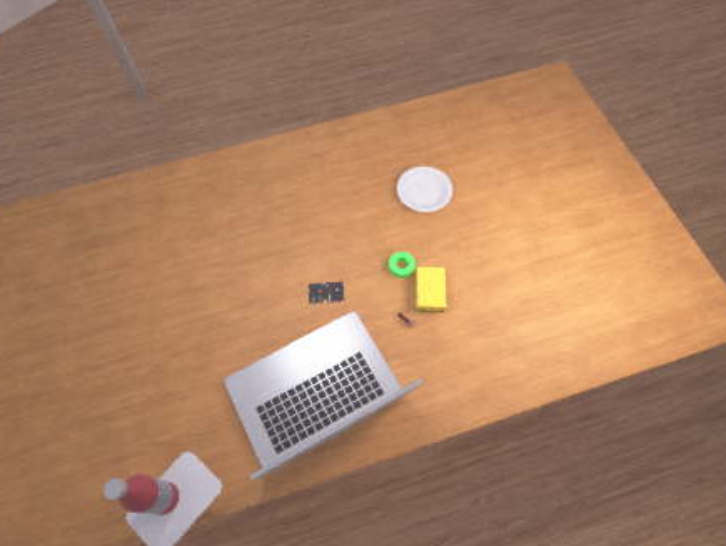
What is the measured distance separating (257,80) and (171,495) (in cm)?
199.0

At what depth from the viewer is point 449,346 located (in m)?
1.220

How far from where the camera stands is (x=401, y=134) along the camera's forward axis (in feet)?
4.938

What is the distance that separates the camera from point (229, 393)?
1.159 meters

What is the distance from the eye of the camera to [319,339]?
121.5cm

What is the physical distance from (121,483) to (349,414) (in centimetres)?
48.0

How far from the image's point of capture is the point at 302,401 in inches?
45.27

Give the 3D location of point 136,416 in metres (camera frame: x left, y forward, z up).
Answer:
(0.504, 1.148, -0.318)

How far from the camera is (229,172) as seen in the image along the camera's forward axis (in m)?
1.446

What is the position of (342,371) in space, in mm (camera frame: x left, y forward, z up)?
(46, 1181, -223)

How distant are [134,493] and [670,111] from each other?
8.338ft

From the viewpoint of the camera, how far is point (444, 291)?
1248 millimetres

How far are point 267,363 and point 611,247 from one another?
900 millimetres

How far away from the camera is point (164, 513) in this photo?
0.982 m

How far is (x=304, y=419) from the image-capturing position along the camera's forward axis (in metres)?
1.133

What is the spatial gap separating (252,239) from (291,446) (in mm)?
532

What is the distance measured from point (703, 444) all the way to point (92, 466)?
178.8 centimetres

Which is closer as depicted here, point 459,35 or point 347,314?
point 347,314

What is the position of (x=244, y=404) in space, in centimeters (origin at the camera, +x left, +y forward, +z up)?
(26.2, 114.7, -29.1)
